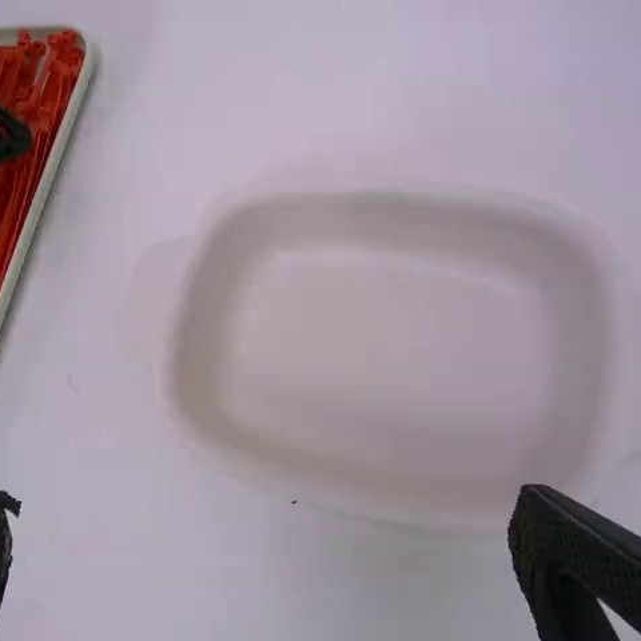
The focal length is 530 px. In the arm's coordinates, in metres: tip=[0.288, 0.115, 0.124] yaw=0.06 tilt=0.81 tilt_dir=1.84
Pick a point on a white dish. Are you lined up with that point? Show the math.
White dish: at (397, 357)
Going straight down, the gripper lands at: (335, 513)
Error right in the image ≈ 0.030 m
Error up in the image ≈ 0.072 m
Image right, in the arm's axes = (cos(yaw), sin(yaw)) = (cos(0.06), sin(0.06)) = (0.998, 0.060)
Image up, in the arm's axes = (-sin(yaw), cos(yaw)) = (-0.060, 0.998)
Move = error right · image right + error up · image up = 0.030 · (0.998, 0.060) + 0.072 · (-0.060, 0.998) = (0.026, 0.074) m
Goal = tip + move = (0.288, 0.115) + (0.026, 0.074) = (0.314, 0.189) m
Distance to move = √(0.026² + 0.074²) = 0.078 m
Lined up (within 0.02 m)? 0.078 ≥ 0.02, so no
